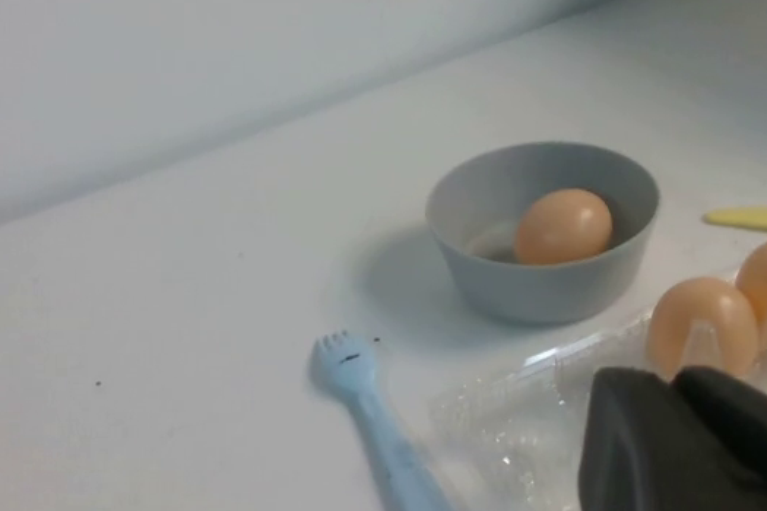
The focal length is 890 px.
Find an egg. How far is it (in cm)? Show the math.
Pixel: (566, 228)
Endpoints: (516, 232), (610, 220)
Size in the image = √((610 - 516)² + (232 - 220)²) = 95 px
True size ≈ 4.9 cm
Depth = focal length · true size / size in the image = 890 · 4.9 / 95 = 45.9 cm
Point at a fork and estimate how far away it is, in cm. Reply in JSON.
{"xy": [345, 359], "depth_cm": 47.8}
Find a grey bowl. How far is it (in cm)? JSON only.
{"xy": [478, 203], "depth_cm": 54.8}
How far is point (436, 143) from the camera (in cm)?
67.2
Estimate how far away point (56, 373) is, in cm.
53.5
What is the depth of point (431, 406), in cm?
44.5
